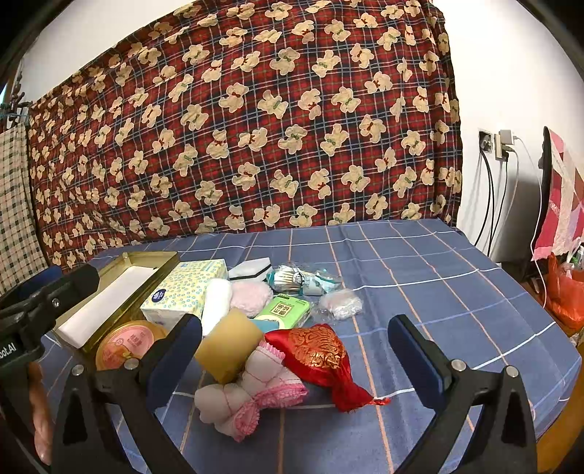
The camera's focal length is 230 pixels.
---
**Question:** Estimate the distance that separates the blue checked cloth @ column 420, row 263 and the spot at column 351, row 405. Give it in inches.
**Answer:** 12.6 inches.

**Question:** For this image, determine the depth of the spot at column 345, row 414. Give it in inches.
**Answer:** 6.4 inches.

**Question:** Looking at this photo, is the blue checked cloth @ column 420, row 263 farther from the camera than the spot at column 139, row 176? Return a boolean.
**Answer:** False

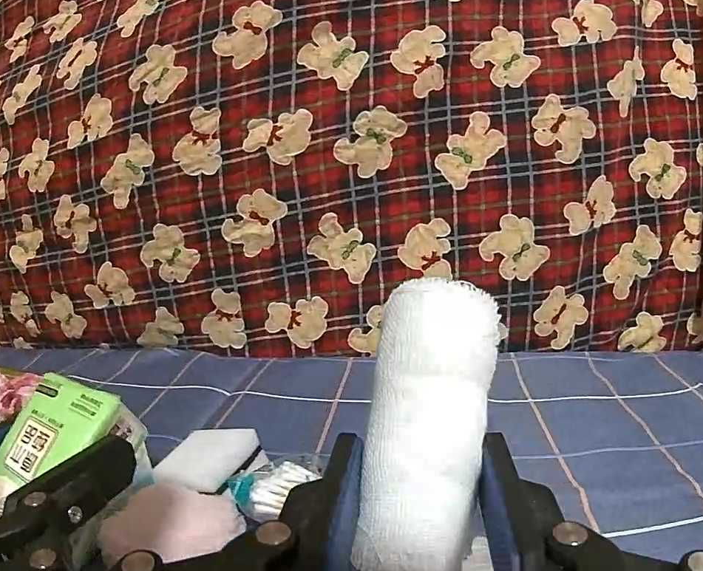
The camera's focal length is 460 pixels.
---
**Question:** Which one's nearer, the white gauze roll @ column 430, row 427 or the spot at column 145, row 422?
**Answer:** The white gauze roll @ column 430, row 427.

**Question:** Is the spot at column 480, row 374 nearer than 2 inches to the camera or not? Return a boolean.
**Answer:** False

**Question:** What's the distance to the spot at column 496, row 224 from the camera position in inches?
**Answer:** 18.3 inches.

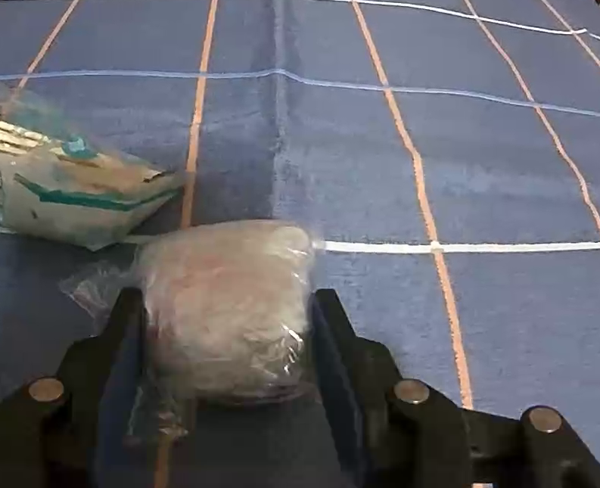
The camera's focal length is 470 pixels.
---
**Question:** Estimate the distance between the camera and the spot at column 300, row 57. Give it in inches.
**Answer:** 8.6 inches.

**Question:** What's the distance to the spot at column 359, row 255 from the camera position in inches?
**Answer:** 6.2 inches.

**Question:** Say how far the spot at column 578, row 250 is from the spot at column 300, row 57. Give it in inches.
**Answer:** 6.3 inches.

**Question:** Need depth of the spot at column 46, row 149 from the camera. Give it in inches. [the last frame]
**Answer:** 4.7 inches.

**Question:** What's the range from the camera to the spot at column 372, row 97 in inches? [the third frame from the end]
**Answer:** 17.6 inches.

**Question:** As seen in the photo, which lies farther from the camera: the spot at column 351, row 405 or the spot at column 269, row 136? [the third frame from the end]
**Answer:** The spot at column 269, row 136.

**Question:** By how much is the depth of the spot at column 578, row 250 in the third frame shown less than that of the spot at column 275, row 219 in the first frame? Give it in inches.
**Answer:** 17.1 inches.

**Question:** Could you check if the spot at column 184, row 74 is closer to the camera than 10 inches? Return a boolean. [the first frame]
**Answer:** False

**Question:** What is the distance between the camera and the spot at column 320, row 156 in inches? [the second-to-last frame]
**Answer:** 18.2 inches.

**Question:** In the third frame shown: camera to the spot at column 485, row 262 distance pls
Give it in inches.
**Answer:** 6.4 inches.

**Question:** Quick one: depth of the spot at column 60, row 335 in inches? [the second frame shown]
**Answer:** 21.7 inches.

